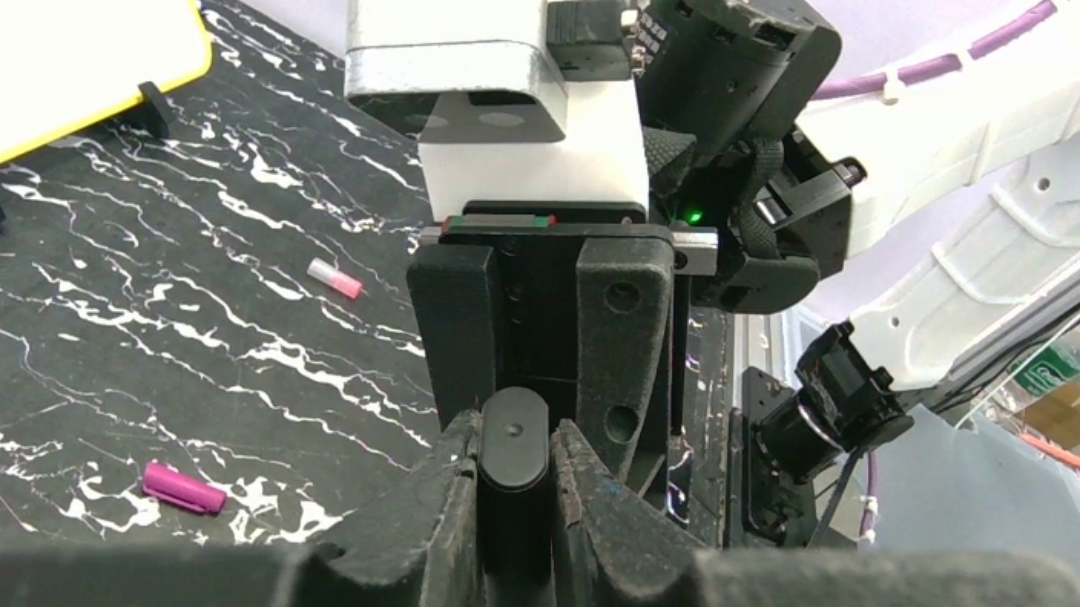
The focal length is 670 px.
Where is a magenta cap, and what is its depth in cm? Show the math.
Location: (181, 486)
Endpoints: (144, 473), (221, 510)
Apparent size = sqrt((221 - 144)**2 + (510 - 473)**2) = 85 px
Physical size ~ 4.2 cm
Depth = focal length * physical size / apparent size = 670 * 4.2 / 85 = 33.1 cm
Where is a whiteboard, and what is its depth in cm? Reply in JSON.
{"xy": [13, 54], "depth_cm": 40.7}
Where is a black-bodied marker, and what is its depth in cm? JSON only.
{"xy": [519, 512], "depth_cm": 10.9}
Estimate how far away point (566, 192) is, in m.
0.17
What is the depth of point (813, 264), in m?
0.28
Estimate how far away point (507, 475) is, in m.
0.11
